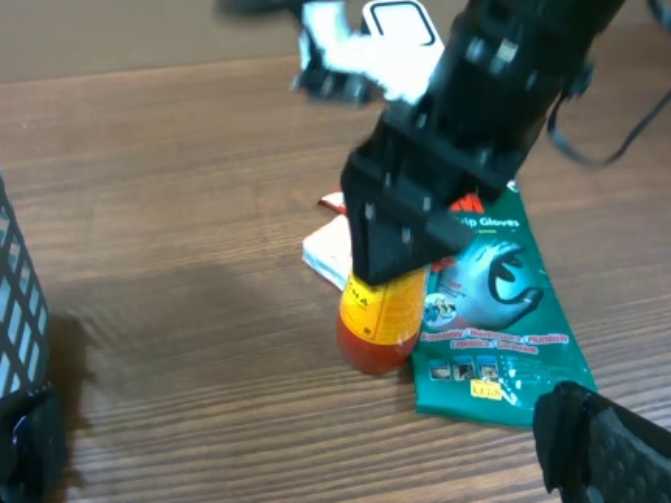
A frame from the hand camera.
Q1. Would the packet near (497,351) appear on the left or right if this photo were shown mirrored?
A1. Left

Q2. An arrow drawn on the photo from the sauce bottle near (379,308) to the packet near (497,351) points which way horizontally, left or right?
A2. Right

